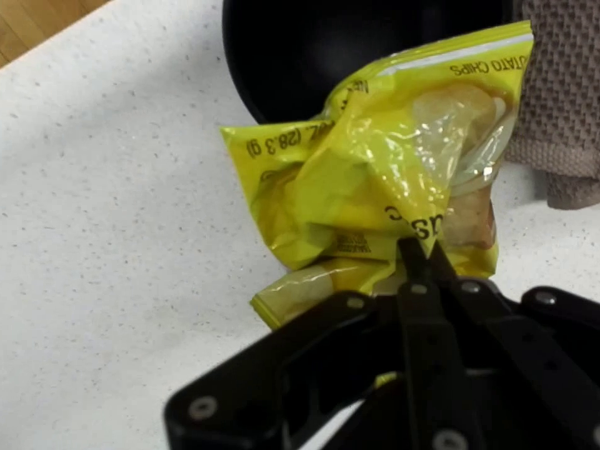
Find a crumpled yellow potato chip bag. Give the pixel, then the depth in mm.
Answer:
(338, 194), 150 mm

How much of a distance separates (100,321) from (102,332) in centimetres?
1.1

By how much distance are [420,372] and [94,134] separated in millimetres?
249

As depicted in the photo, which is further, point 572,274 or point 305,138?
point 572,274

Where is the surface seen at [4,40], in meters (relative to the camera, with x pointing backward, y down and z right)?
(-1.143, -0.436, -0.695)

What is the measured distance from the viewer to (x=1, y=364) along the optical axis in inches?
14.83

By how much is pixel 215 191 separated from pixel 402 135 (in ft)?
0.56

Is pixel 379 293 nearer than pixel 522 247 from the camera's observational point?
Yes

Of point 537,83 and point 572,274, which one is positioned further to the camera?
point 572,274

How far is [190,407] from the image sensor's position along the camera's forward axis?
0.290ft

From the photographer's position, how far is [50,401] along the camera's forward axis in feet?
1.30

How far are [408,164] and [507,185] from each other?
0.599 ft

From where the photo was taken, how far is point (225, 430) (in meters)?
0.09

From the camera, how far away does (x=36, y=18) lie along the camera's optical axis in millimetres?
1109

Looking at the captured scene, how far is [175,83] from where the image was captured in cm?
26.1

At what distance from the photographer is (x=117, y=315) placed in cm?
34.6

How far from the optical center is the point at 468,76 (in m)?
0.15

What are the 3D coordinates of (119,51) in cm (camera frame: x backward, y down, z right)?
(-25.3, -9.3, -9.6)
